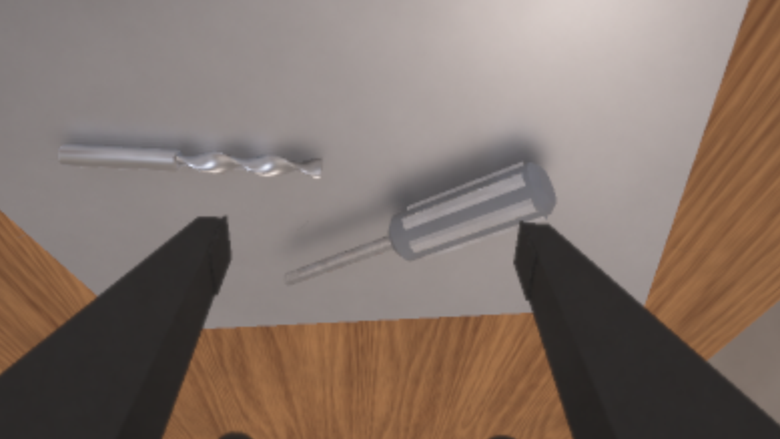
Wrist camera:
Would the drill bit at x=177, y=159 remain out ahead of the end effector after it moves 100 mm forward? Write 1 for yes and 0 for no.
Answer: 0
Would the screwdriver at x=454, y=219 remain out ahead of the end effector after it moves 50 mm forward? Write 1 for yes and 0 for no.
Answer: 1
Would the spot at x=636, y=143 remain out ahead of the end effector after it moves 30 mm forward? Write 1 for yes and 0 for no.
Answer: 1
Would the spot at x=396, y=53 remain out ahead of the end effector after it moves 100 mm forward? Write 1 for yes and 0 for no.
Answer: 0
